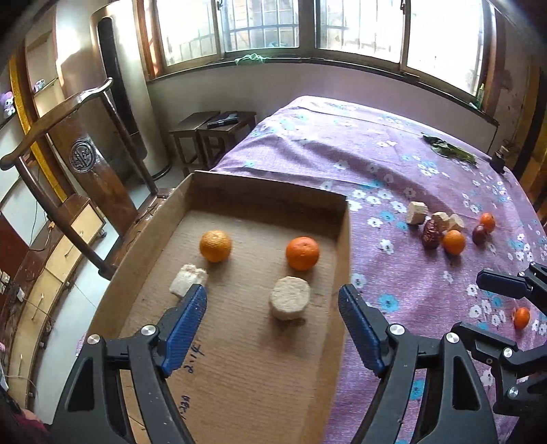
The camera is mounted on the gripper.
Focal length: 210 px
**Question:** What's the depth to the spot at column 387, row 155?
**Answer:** The depth is 36.6 centimeters.

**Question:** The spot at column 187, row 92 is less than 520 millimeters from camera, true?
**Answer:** No

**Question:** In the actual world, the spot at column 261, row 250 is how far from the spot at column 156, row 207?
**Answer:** That's roughly 62.6 centimeters.

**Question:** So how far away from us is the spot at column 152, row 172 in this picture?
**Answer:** Roughly 158.5 centimeters from the viewpoint.

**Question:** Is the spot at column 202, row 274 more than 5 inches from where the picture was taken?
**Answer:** Yes

